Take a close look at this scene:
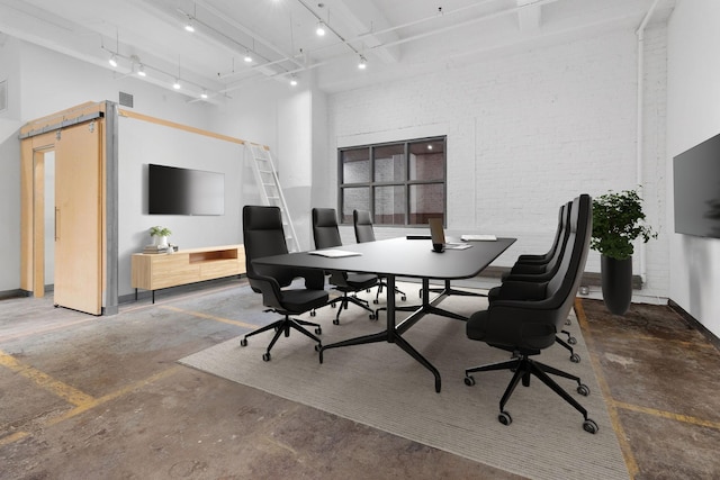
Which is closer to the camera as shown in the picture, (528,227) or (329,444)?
(329,444)

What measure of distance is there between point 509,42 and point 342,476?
5627 millimetres

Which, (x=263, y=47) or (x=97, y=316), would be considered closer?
(x=97, y=316)

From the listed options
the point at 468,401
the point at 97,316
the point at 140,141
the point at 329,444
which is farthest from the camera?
the point at 140,141

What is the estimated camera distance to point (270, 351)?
279cm

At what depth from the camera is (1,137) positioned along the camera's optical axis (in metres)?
4.87

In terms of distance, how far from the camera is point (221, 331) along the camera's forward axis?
3.45 m

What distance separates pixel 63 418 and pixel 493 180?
18.0 feet

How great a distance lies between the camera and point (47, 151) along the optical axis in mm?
4820

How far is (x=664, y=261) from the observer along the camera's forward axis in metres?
4.56

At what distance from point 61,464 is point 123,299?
3.58 metres

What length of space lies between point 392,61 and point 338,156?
1.99 m

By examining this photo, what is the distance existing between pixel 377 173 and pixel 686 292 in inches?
186

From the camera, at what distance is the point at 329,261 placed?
2.42 m

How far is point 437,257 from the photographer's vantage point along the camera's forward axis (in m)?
2.54

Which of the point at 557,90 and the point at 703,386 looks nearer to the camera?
the point at 703,386

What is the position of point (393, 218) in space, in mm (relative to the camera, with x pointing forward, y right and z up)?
(6809, 633, 408)

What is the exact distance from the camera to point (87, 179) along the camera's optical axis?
13.1 feet

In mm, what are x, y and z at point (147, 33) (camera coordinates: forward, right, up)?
(5691, -3381, 3300)

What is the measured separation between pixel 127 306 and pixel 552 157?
6066mm

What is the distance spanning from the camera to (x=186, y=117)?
772 cm

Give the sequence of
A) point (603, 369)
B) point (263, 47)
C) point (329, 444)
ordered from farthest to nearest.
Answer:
point (263, 47) → point (603, 369) → point (329, 444)

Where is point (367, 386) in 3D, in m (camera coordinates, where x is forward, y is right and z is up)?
(2.29, 0.05, -0.94)
